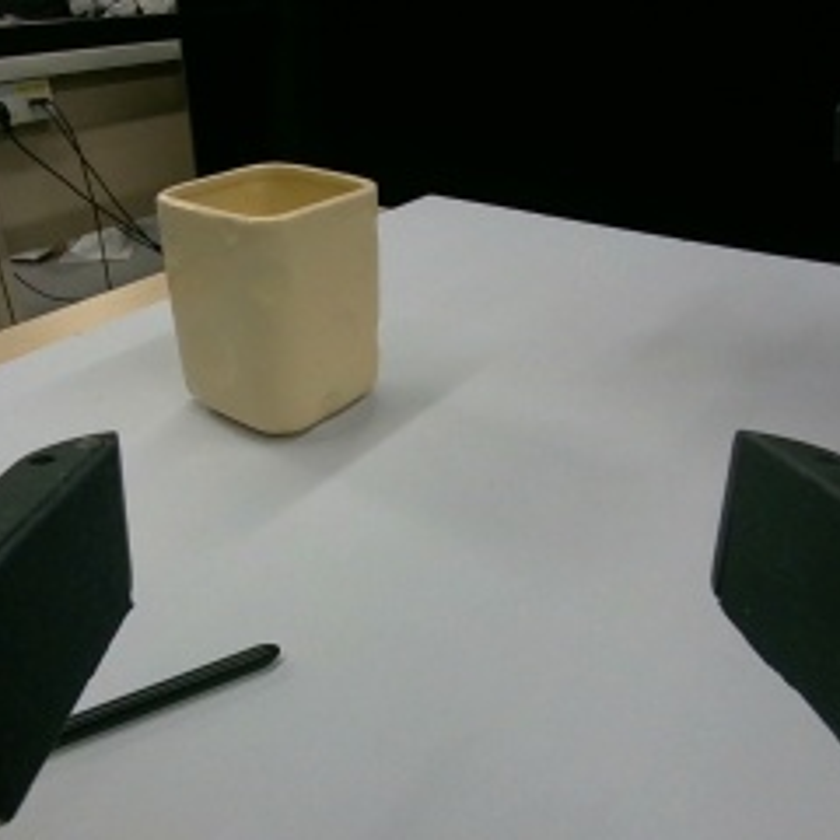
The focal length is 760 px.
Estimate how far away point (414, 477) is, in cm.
33.8
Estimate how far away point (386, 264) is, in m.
0.582
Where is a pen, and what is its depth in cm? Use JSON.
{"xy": [243, 663], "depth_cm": 24.2}
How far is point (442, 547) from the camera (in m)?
0.297
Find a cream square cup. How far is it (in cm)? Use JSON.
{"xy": [267, 225], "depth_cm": 30.8}
